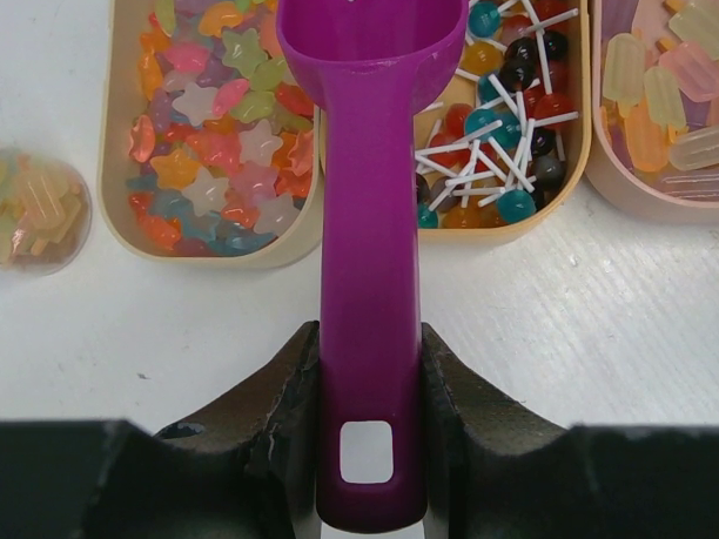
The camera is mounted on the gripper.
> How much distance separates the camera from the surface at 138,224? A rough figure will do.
23 cm
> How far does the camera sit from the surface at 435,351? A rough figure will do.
11 cm
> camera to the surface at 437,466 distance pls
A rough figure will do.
8 cm
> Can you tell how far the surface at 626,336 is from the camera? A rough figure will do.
21 cm
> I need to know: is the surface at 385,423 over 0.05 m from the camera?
yes
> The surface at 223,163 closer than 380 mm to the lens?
yes
